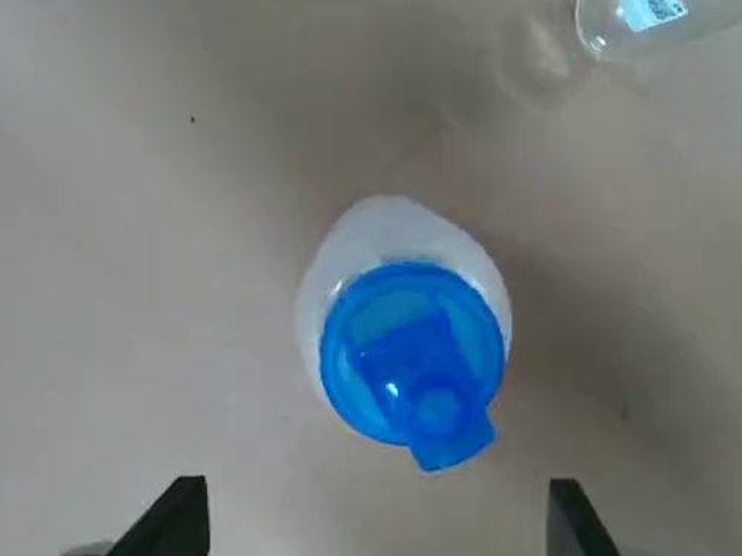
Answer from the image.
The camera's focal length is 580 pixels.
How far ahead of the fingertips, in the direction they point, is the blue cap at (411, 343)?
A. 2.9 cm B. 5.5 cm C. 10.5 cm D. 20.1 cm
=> A
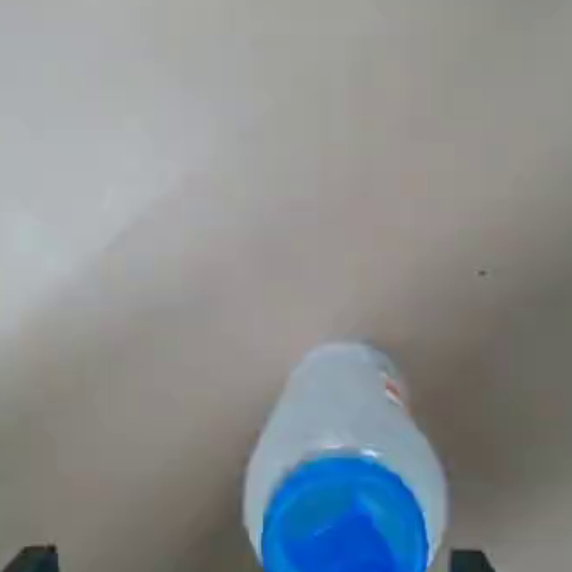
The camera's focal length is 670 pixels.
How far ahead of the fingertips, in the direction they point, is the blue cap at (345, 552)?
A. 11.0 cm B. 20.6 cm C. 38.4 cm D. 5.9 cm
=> D
